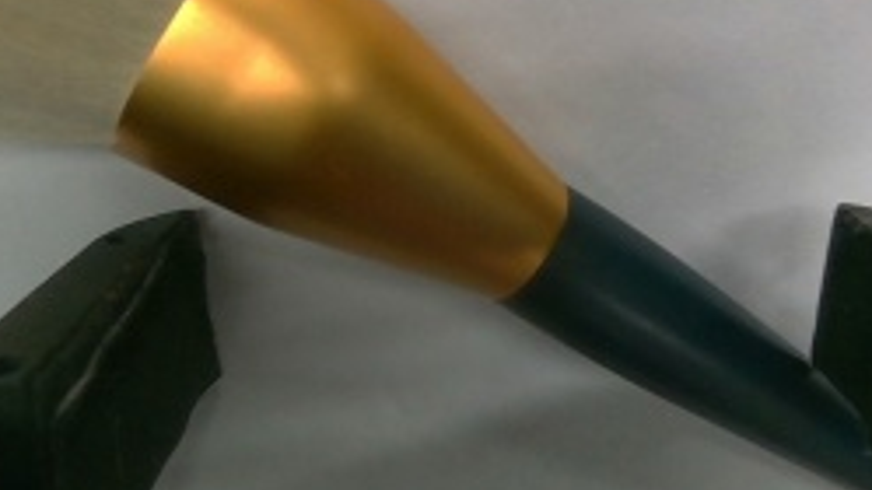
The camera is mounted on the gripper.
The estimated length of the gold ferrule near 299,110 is 4.3 centimetres.
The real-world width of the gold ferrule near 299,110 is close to 2.3 centimetres.
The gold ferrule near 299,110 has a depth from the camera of 7.1 centimetres.
